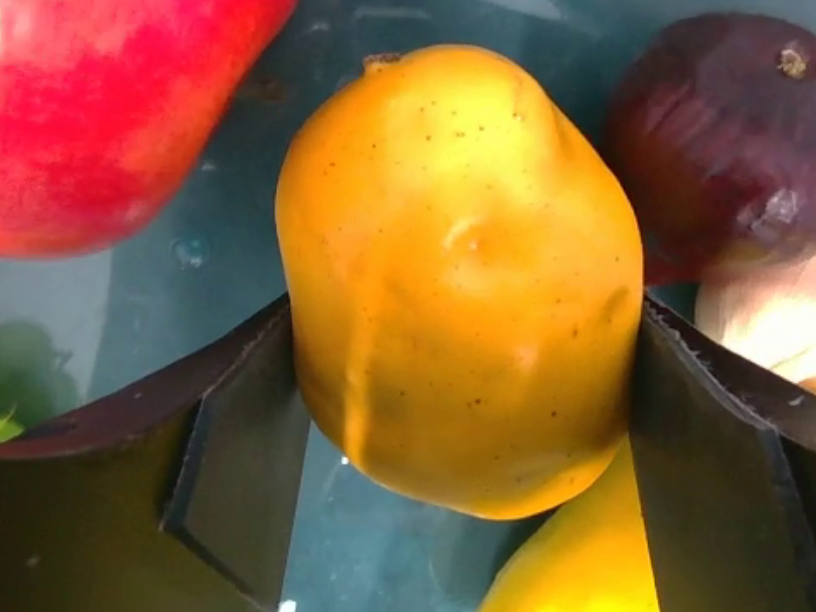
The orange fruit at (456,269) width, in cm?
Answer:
about 6 cm
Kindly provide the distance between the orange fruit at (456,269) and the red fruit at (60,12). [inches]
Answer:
about 2 in
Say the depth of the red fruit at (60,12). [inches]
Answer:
about 3 in
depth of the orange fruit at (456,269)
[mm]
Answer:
about 96 mm
